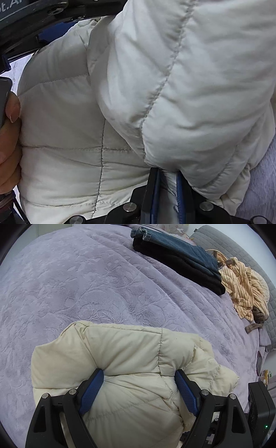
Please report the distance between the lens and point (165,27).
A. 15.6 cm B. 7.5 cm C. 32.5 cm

B

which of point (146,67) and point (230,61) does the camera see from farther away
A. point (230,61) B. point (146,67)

B

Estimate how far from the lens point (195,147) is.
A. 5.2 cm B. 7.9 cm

B

